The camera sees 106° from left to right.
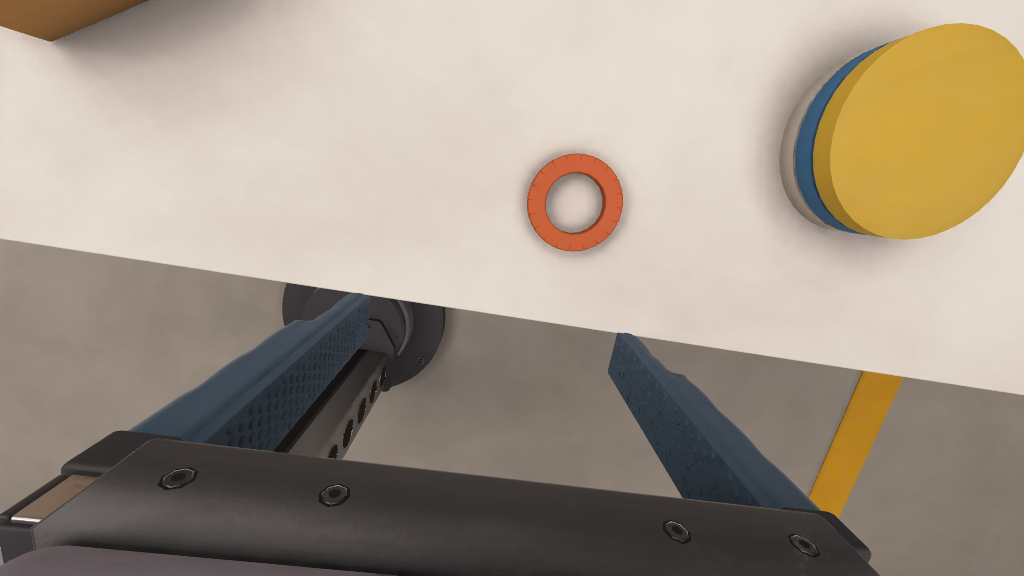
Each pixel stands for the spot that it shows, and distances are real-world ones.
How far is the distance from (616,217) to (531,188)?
85mm

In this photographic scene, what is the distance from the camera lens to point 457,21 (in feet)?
1.110

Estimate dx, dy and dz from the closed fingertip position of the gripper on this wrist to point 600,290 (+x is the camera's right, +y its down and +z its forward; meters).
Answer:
(0.101, -0.022, 0.198)

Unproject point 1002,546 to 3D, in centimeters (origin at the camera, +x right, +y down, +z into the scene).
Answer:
(193.8, 102.1, 154.9)

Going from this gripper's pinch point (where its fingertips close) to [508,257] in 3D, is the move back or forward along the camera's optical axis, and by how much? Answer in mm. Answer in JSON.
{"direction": "forward", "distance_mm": 186}

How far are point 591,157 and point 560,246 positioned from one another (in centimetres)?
8.5

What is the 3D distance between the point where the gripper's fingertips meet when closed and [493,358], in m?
1.092

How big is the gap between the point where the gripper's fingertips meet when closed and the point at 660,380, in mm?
86

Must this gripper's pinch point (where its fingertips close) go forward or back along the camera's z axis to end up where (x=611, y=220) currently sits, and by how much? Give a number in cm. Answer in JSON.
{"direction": "forward", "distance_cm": 16.6}

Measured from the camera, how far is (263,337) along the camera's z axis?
48.65 inches

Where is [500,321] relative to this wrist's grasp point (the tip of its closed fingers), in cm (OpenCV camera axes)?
(-2.7, 8.2, 103.9)

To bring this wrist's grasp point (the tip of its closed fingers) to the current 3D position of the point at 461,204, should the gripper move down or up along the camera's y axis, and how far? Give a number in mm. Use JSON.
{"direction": "up", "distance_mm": 105}

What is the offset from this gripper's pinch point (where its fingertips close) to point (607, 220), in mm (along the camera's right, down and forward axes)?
(100, -89, 166)

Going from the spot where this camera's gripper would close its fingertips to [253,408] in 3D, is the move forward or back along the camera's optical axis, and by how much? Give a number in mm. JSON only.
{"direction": "back", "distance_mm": 105}

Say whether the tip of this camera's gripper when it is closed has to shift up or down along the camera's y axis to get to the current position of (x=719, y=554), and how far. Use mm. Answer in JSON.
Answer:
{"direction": "down", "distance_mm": 20}

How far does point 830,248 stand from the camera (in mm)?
400

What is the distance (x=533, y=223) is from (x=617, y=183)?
0.086m

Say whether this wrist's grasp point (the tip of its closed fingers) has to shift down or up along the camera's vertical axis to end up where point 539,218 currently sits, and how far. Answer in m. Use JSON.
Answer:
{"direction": "up", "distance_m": 0.090}

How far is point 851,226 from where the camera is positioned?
34.6 centimetres

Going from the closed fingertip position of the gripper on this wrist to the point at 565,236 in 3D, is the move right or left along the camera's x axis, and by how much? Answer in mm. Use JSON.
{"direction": "right", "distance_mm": 61}
